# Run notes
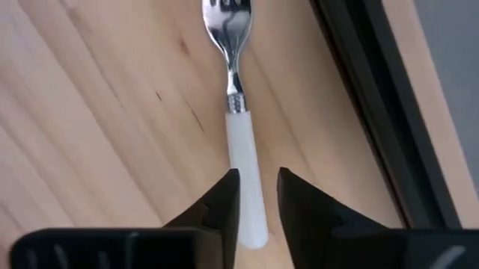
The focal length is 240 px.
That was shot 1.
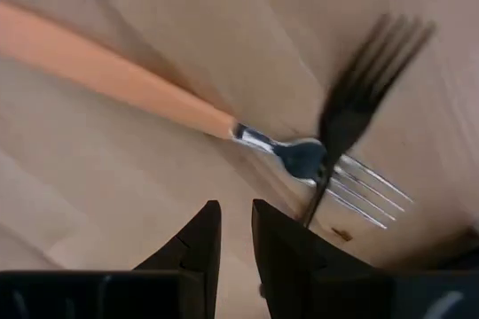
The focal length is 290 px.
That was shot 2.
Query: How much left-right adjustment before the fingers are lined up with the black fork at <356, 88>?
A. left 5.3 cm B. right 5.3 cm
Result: B.
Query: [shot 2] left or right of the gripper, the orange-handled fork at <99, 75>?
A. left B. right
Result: A.
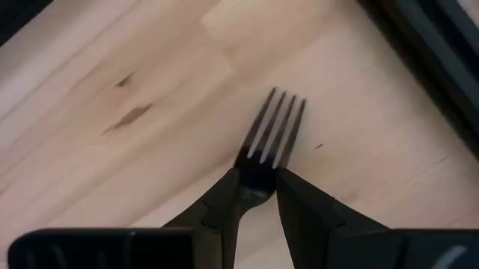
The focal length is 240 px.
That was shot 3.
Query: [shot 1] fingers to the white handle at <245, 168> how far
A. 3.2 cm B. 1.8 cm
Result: B.
